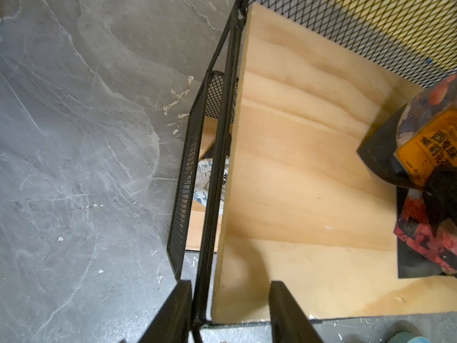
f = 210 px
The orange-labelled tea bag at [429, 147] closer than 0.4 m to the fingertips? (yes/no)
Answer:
yes
